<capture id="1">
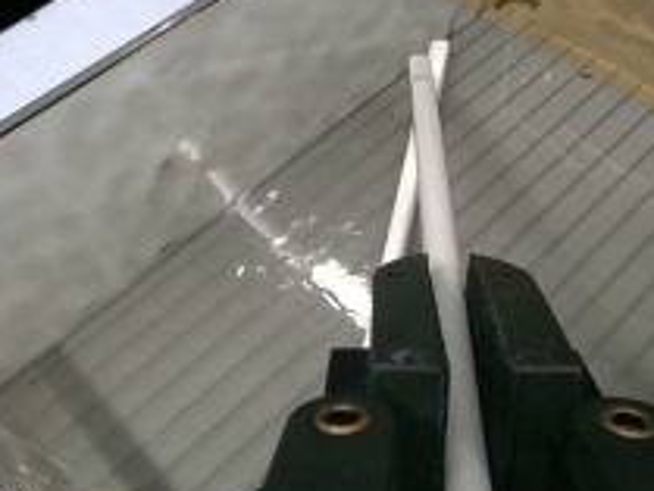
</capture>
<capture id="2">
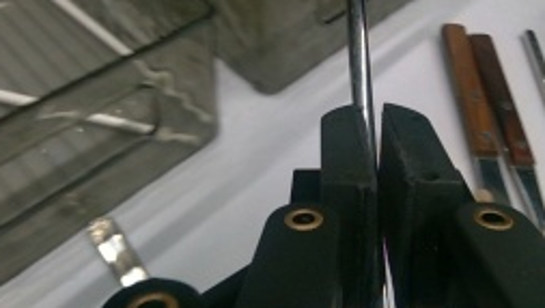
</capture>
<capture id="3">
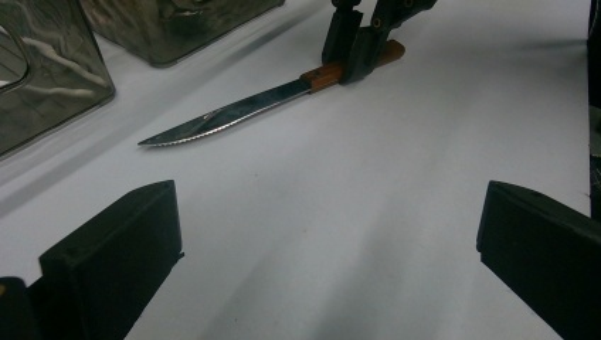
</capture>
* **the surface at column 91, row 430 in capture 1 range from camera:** 20 cm
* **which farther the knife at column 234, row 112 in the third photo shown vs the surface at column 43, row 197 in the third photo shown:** the knife at column 234, row 112 in the third photo shown
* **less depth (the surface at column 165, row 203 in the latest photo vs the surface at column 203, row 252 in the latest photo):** the surface at column 165, row 203 in the latest photo
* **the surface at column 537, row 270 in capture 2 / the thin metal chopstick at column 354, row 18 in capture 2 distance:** 10 cm
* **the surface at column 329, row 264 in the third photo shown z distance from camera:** 14 cm
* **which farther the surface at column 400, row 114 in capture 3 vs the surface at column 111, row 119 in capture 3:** the surface at column 400, row 114 in capture 3
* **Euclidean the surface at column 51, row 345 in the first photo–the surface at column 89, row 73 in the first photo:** 9 cm
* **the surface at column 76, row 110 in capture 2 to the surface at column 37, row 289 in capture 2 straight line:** 8 cm
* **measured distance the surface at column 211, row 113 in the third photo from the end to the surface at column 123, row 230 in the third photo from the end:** 4 cm
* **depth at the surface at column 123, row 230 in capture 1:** 21 cm
